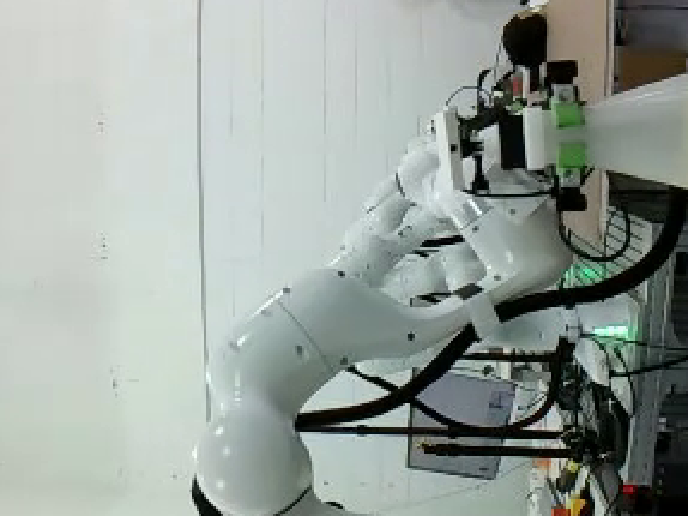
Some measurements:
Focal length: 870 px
Along the viewing direction, how far away is the flask at pixel 658,130?

About 2.2 ft.

Is the point at 140,212 nearer than 30 ft to the camera or not?

Yes.

Range to the point at 236,214?

About 14.7 ft.

The point at 15,447 — depth?

About 15.3 ft.

Depth-wise, the point at 183,370 or the point at 586,457: which comes first?

The point at 586,457.

What's the distance to the point at 142,111 from the camera position?

About 14.2 ft.

Is distance camera to the point at 17,488 smaller than 23 ft?

Yes.

What distance separates the point at 15,447 from the flask at pixel 658,130?

About 15.3 ft.

